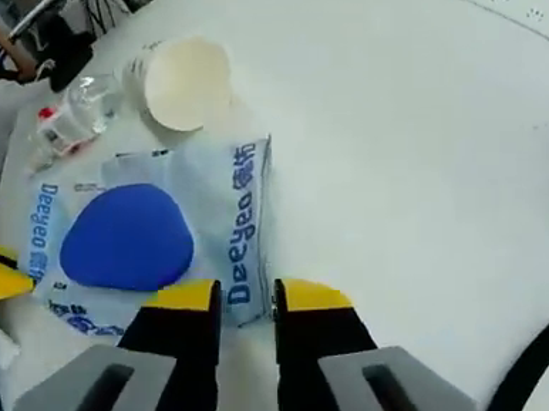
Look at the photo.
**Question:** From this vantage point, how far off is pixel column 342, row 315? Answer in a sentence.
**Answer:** The camera is 89 mm from pixel column 342, row 315.

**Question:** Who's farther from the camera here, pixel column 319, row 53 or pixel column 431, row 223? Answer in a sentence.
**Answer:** It would be pixel column 319, row 53.

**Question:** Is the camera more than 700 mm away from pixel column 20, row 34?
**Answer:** No.

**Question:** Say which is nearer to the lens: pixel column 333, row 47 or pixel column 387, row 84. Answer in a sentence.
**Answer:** Pixel column 387, row 84 is nearer the lens.

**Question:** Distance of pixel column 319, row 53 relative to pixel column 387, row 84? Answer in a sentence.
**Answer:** I'd say 68 mm.

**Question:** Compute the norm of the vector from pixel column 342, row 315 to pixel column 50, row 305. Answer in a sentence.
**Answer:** I get 196 mm.

